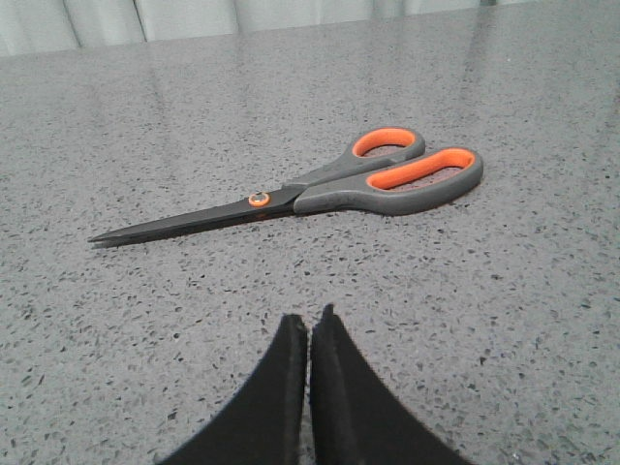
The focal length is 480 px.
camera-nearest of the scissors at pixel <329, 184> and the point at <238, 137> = The scissors at pixel <329, 184>.
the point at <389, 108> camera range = 13.4 inches.
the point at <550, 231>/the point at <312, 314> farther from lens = The point at <550, 231>.
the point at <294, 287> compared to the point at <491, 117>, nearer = The point at <294, 287>.
